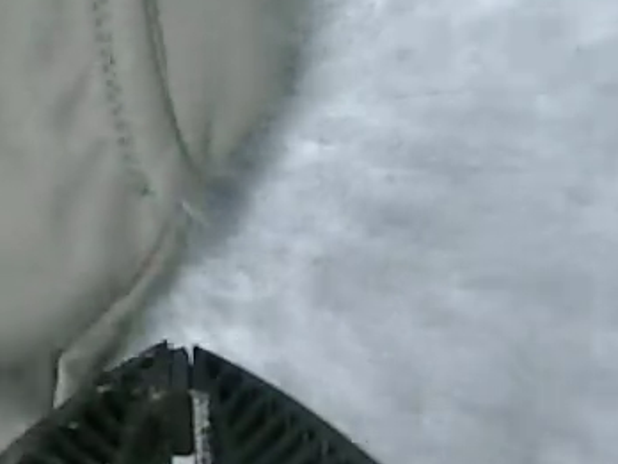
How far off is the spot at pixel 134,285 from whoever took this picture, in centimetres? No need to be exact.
Maybe 14 centimetres.

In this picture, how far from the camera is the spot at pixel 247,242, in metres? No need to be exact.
0.15 metres or so.

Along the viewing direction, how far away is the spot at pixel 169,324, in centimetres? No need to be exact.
The spot at pixel 169,324 sits about 15 centimetres away.

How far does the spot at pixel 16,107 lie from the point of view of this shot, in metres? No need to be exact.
0.13 metres.

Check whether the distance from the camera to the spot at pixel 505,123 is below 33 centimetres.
Yes

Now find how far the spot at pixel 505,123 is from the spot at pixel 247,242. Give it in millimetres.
Approximately 51 millimetres.

